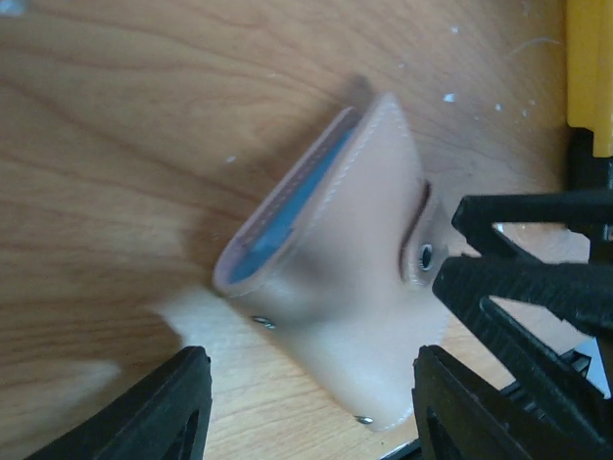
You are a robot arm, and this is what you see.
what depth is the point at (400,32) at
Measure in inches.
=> Its depth is about 5.3 in.
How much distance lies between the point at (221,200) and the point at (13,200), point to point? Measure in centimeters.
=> Around 4.3 cm, point to point.
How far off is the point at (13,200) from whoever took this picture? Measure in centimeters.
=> About 6.8 cm.
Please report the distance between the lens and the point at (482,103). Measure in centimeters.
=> About 19.0 cm from the camera.
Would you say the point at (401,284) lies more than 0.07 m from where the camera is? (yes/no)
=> Yes
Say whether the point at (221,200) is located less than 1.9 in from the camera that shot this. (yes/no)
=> No
